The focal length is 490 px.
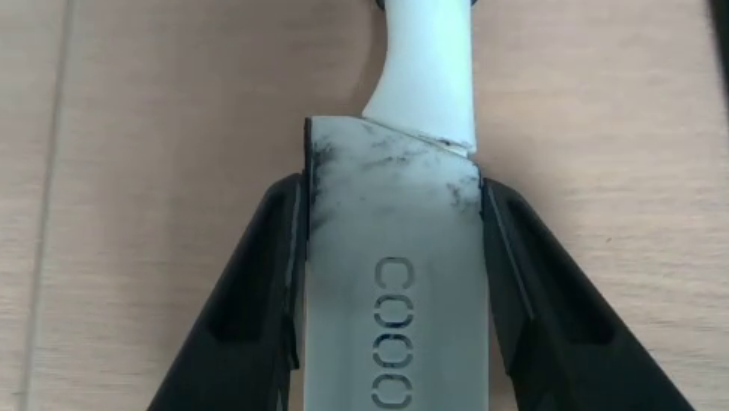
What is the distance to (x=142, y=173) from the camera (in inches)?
5.52

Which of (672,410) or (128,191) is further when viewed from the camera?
(128,191)

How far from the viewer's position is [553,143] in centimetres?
14.4

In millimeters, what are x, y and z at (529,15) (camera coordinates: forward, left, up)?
(154, -52, 60)

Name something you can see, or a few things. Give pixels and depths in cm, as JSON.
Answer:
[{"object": "knife", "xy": [396, 283], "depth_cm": 11.5}]

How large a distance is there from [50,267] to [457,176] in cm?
11.4

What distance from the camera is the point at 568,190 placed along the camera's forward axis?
141 mm

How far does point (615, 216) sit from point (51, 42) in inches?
6.99

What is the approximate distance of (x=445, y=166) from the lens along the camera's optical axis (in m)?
0.122

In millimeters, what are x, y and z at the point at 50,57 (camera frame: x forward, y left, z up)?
(148, 97, 46)

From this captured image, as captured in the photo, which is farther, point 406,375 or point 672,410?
point 406,375

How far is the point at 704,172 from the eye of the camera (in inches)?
5.64

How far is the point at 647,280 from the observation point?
136 millimetres

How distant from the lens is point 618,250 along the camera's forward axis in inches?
5.41

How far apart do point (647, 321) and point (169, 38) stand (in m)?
0.162

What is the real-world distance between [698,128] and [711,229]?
3.1 centimetres

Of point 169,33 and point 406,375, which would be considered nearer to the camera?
point 406,375

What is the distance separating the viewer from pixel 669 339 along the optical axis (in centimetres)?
13.2
